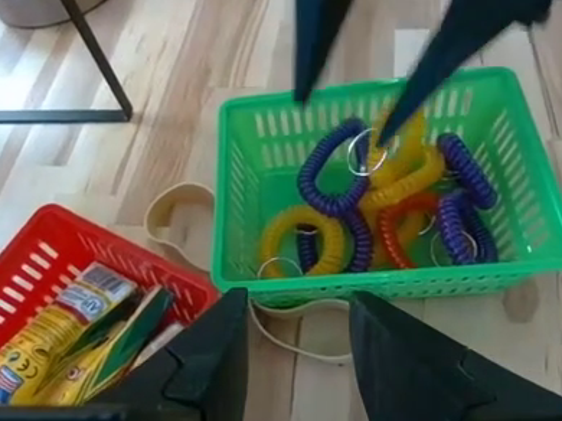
Based on the photo, which is closer to the gripper's fingertips: the yellow coil at (379, 198) or the red basket at (59, 242)?
The yellow coil.
Keeping the red basket at (59, 242) where it is, which way must the purple coil at (460, 160) be moved to reach it, right or left?
Left.
As seen in the frame, should the red basket at (59, 242) be carried up or down to reach the purple coil at (460, 160)?
Up.
